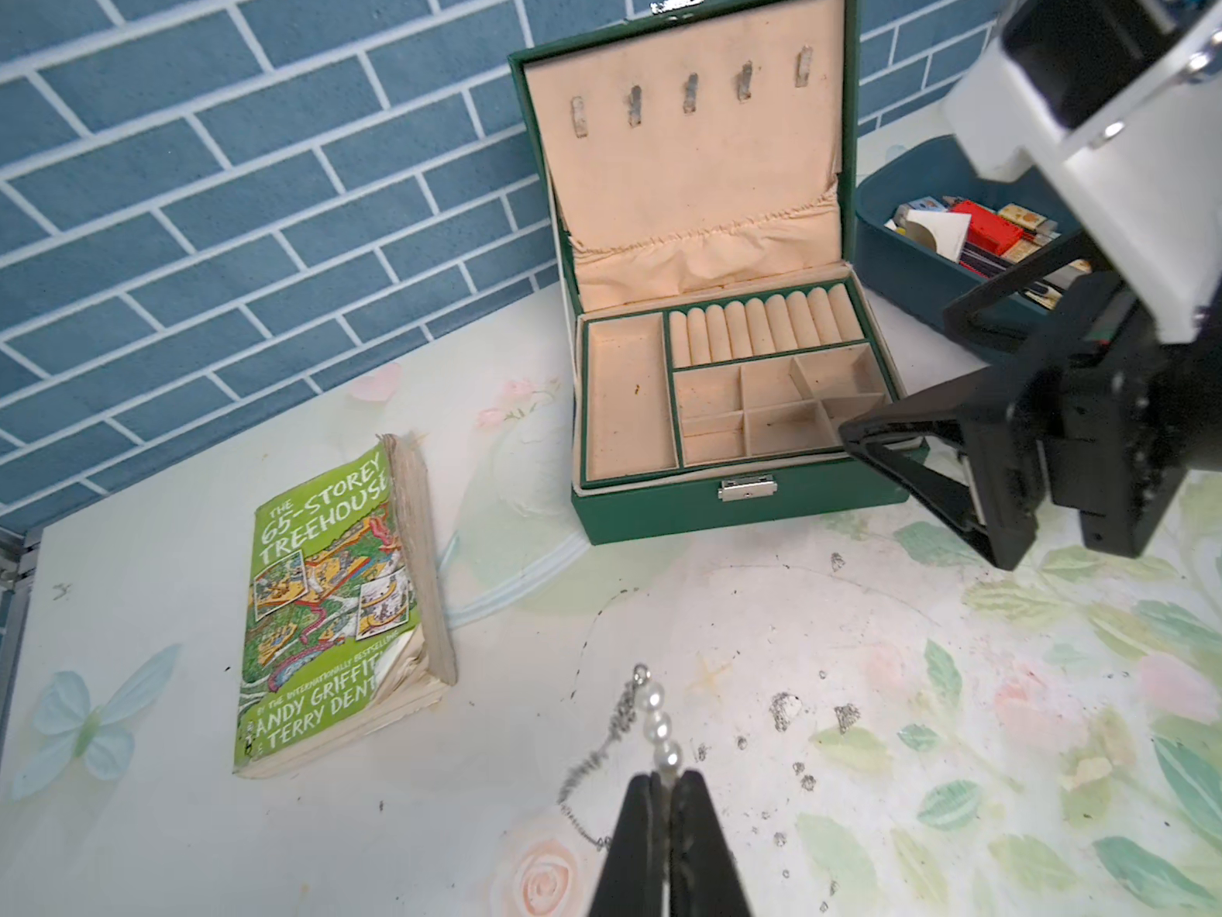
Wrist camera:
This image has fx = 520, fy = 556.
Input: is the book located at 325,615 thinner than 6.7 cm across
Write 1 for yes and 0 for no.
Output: 0
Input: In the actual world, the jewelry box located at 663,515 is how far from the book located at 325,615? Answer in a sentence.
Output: The jewelry box located at 663,515 and the book located at 325,615 are 23.5 cm apart.
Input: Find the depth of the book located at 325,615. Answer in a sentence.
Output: The camera sees the book located at 325,615 at a depth of 35.1 cm.
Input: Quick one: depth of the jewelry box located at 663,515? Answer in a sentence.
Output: Looking through the camera, the jewelry box located at 663,515 is about 36.2 cm away.
